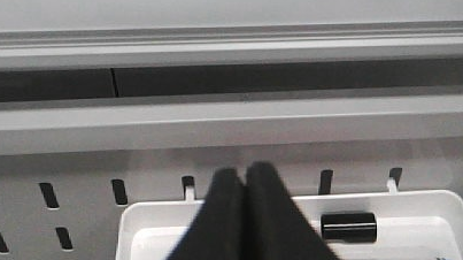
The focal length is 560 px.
If you kept only the pixel columns with index below width / 2, would the black cap at (349, 228) still be visible?
Answer: no
Suppose a fan blew on the white tray at (427, 201) from the side that faces away from the centre of the picture. Which way would it get pushed, right or left?
Answer: left
Rotating the image by a full turn, which half holds the black cap at (349, 228), right or left?
Answer: right
